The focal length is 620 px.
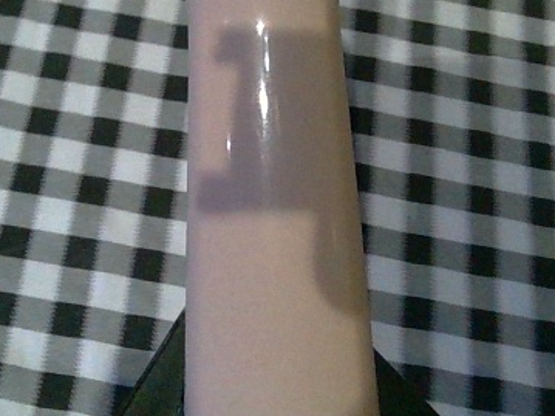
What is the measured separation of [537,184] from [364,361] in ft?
0.558

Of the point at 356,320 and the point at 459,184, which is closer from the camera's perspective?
the point at 356,320

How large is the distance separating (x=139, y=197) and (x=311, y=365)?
13.7 cm

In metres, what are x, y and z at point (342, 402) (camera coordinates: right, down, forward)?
(0.007, 0.023, 0.073)

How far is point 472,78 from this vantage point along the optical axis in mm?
234

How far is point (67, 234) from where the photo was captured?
191mm

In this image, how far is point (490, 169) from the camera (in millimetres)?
224

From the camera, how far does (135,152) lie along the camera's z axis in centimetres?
20.3

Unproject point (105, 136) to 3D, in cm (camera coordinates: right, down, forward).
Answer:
(-5.8, -2.4, 20.3)

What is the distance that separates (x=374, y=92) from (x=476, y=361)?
0.318 feet

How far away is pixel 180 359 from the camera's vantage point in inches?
3.30

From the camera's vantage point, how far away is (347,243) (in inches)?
3.18

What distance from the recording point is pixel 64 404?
0.579ft

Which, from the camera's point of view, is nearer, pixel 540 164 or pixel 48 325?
pixel 48 325

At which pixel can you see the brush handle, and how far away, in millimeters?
[269,170], 80 millimeters

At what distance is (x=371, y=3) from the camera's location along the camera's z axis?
0.777ft

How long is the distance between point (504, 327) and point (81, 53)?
16.9 cm

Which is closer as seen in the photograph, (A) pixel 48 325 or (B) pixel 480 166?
(A) pixel 48 325
